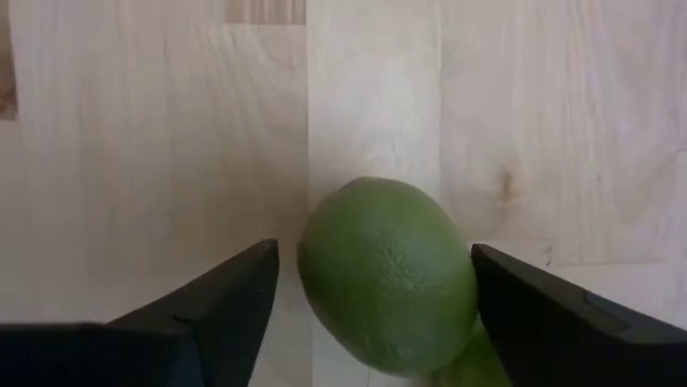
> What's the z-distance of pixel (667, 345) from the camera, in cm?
Roughly 4.9 centimeters.
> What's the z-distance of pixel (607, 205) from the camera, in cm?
Roughly 13.2 centimeters.
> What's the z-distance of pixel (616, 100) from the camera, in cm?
Roughly 12.9 centimeters.
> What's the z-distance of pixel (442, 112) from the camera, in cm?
Roughly 12.4 centimeters.
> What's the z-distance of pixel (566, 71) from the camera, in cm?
Roughly 12.6 centimeters.
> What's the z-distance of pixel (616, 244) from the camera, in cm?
Roughly 13.4 centimeters.
